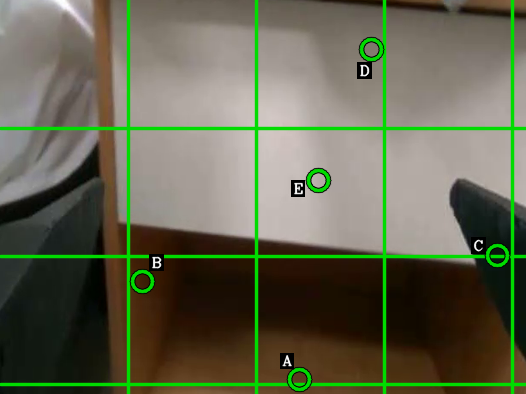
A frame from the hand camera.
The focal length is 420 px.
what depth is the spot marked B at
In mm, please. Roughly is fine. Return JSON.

{"answer_mm": 440}

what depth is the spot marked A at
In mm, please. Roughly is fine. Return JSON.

{"answer_mm": 549}

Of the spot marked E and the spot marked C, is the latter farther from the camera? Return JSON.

{"answer": false}

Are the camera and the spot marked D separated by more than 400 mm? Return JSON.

{"answer": false}

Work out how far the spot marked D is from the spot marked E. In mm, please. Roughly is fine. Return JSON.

{"answer_mm": 79}

